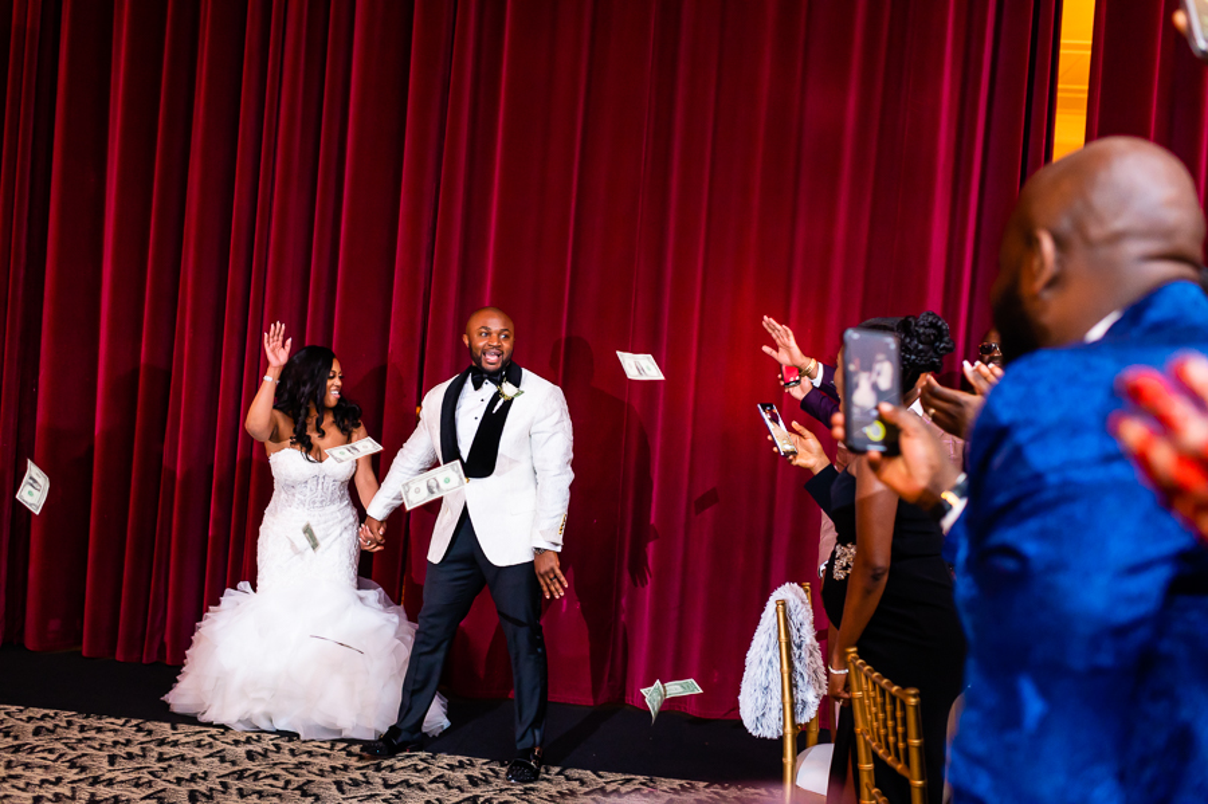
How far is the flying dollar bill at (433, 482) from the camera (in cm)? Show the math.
Edge pixels: (402, 497), (463, 471)
Real span ≈ 24.8 cm
Span in the image = √((463 − 402)² + (497 − 471)²) = 66 px
Focal length ≈ 860 px
Distance = focal length × real span ÷ span in the image = 860 × 24.8 ÷ 66 = 323.2 cm
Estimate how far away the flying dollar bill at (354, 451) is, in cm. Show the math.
Edge pixels: (330, 457), (377, 442)
Real span ≈ 20.2 cm
Span in the image = √((377 − 330)² + (457 − 442)²) = 49 px
Distance = focal length × real span ÷ span in the image = 860 × 20.2 ÷ 49 = 354.5 cm
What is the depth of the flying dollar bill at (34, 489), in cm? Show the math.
Edge pixels: (30, 459), (37, 513)
Real span ≈ 24.0 cm
Span in the image = √((37 − 30)² + (513 − 459)²) = 54 px
Distance = focal length × real span ÷ span in the image = 860 × 24.0 ÷ 54 = 382.2 cm
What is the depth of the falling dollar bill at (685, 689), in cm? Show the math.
Edge pixels: (664, 692), (700, 686)
Real span ≈ 14.5 cm
Span in the image = √((700 − 664)² + (692 − 686)²) = 36 px
Distance = focal length × real span ÷ span in the image = 860 × 14.5 ÷ 36 = 346.4 cm
